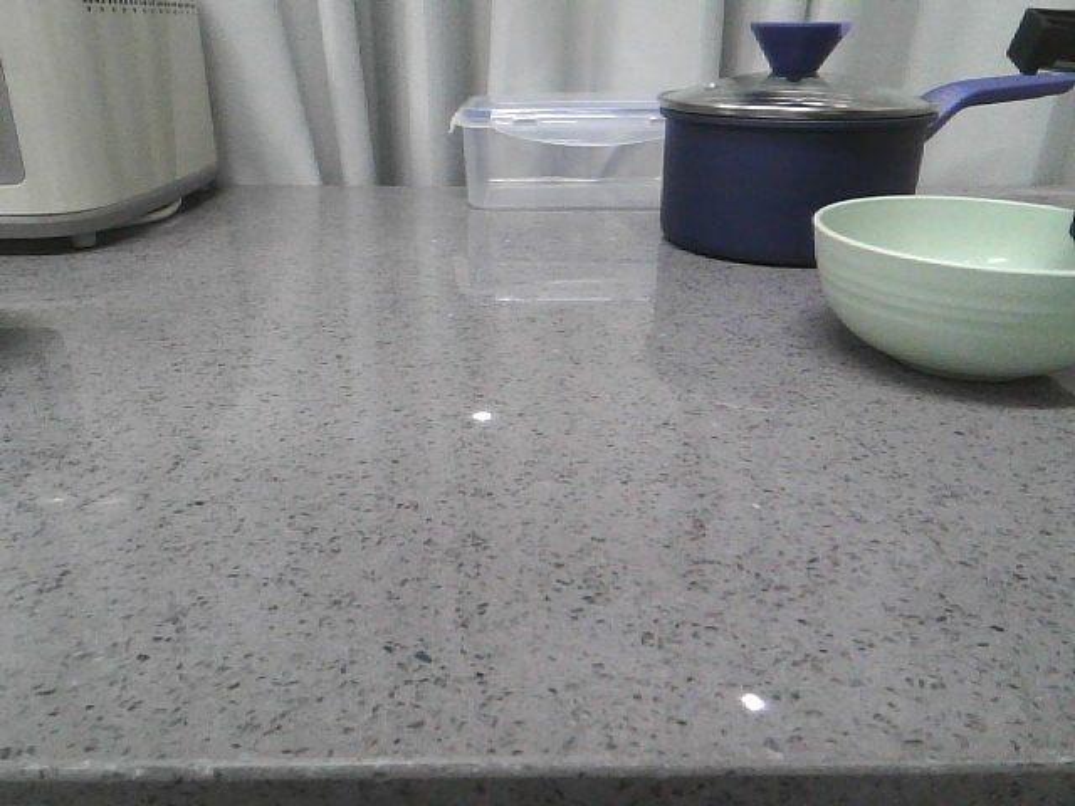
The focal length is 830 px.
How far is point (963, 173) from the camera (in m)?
0.772
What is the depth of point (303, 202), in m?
0.754
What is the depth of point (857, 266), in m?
0.323
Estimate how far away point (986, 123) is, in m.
0.754
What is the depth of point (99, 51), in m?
0.508
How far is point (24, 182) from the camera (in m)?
0.494
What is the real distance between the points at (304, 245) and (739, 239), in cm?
43.7
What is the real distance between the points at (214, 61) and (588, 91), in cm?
33.9
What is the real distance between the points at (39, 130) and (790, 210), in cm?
44.3
